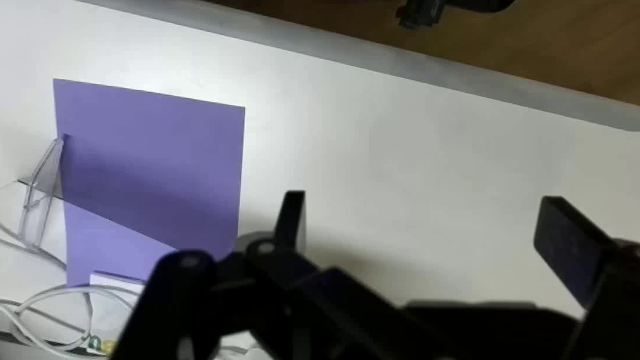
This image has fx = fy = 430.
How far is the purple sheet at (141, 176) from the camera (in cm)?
63.5
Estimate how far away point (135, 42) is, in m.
0.56
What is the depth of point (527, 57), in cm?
150.2
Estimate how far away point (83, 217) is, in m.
0.64
